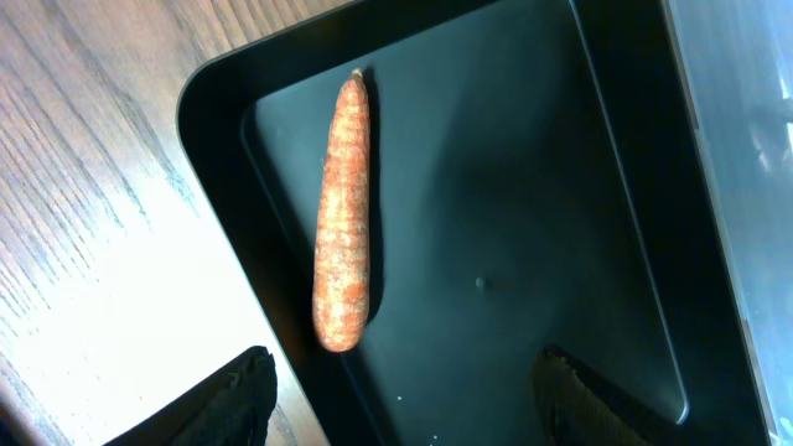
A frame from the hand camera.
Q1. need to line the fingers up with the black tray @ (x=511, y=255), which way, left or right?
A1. Right

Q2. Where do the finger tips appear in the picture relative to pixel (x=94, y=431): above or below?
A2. Above

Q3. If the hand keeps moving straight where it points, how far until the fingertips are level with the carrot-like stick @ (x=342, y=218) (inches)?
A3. Approximately 4 inches

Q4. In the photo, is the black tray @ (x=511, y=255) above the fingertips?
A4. Yes

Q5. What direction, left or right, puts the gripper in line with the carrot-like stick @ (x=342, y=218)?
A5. Left

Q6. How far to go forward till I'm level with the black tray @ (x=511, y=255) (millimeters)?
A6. Approximately 108 millimeters

